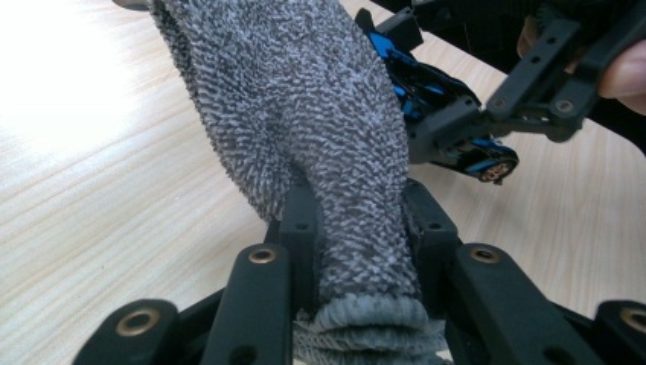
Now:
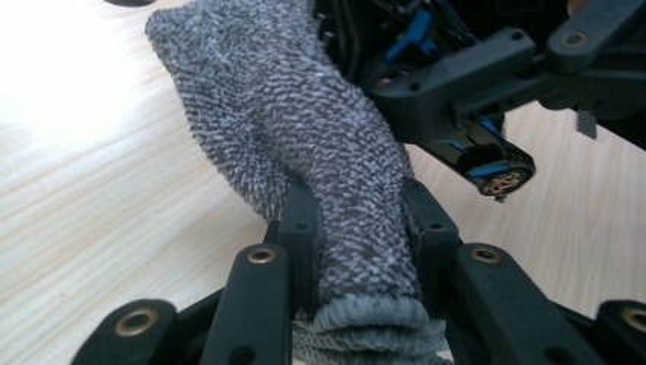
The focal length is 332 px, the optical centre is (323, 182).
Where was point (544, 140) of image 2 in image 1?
hidden
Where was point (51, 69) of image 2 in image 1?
[60, 75]
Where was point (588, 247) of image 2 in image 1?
[578, 223]
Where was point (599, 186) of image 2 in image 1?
[586, 167]
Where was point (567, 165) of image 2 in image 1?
[555, 148]
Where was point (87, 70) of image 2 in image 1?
[95, 75]
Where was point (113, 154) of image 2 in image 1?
[127, 153]
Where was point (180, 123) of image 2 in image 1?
[188, 122]
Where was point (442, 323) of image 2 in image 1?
on the gripper
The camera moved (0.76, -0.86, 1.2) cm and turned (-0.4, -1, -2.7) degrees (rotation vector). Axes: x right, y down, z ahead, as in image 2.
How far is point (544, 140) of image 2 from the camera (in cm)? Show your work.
In image 1: hidden, so can't triangulate
Estimated depth ≈ 32.8 cm
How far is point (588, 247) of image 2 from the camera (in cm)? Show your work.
In image 1: (578, 223)
Lens distortion: small
With the camera's turn undone = (578, 223) rotated by (0.4, 1, 2.7) degrees = (585, 233)
Disparity in y = 233 - 247 = -14 px
Pixels from centre = 233 - 182 = 51 px
Depth = (focal length × move down - pixels from centre × move ahead) / disparity = (332 × (-0.86) - 51 × 1.2) / (-14) = (-285.52 - 61.2) / (-14) = -346.72 / (-14) = 24.8 cm
